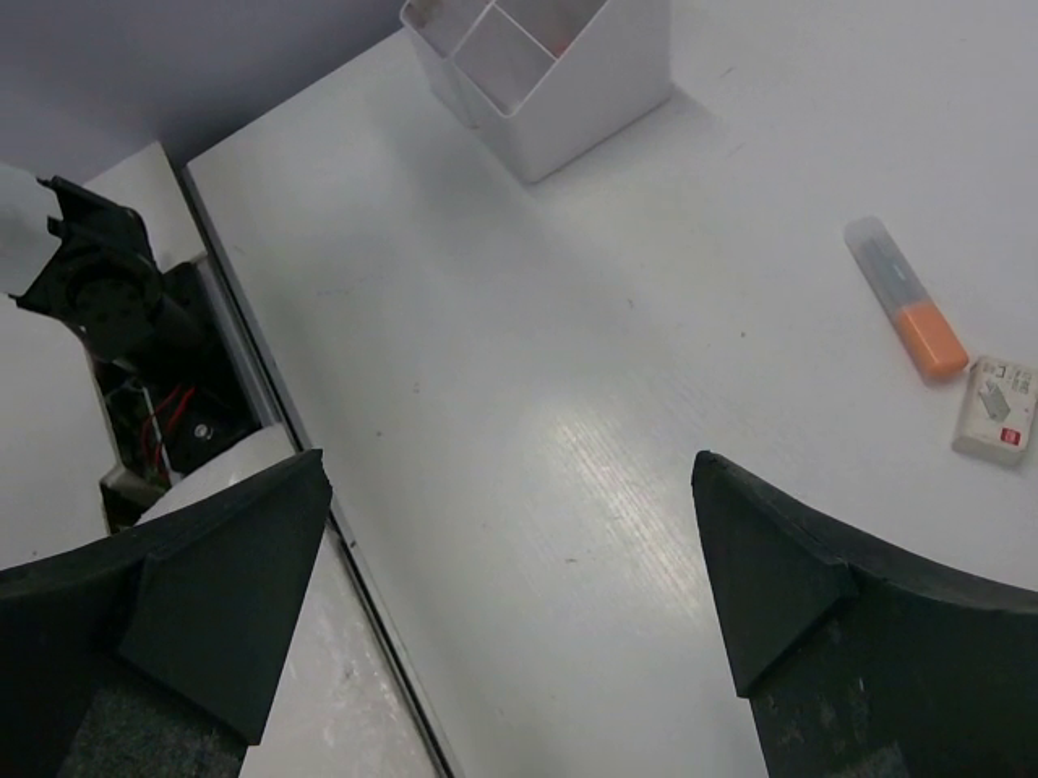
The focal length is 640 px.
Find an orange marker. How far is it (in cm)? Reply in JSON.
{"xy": [928, 336], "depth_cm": 36.0}
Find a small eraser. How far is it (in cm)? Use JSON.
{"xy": [993, 430], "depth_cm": 32.9}
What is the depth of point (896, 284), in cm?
38.2
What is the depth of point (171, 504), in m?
0.445
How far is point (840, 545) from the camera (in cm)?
8.8
